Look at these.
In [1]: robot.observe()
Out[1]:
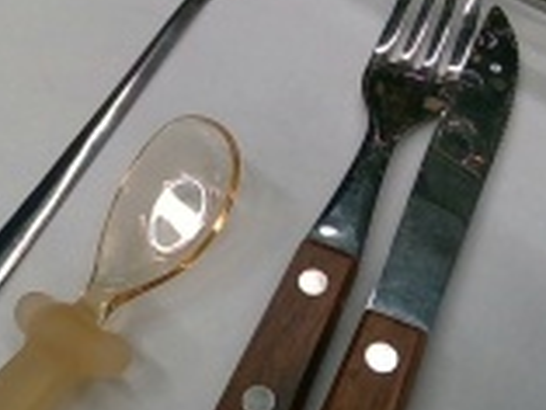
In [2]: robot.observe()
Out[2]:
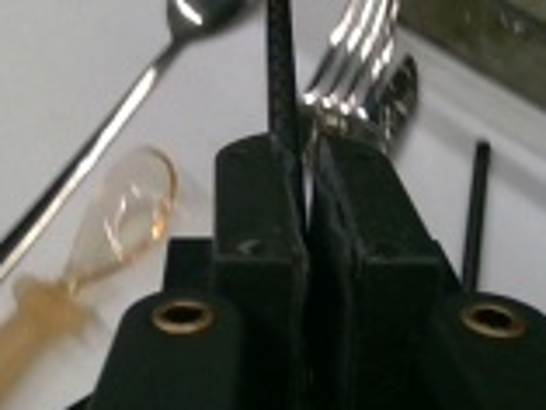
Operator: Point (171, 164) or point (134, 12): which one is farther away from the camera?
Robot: That's point (134, 12).
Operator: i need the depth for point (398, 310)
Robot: About 7.5 cm from the camera.
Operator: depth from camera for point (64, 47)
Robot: 28.4 cm from the camera.
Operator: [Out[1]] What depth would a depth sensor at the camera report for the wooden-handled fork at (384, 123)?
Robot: 18.6 cm or so.
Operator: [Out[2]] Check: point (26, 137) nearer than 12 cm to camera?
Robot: No
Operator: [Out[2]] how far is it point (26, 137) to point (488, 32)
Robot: The distance is about 15.8 cm.
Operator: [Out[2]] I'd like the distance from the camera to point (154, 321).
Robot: The depth is 6.9 cm.
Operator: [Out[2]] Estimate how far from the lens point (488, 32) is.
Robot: Maybe 23.9 cm.
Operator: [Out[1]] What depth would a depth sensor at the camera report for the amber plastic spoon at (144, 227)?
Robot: 16.5 cm from the camera.
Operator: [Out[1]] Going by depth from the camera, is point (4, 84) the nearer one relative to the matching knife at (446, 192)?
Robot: No
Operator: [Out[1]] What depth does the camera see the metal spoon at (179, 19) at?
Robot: Depth: 21.2 cm.
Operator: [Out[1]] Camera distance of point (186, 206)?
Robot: Roughly 16.8 cm from the viewpoint.
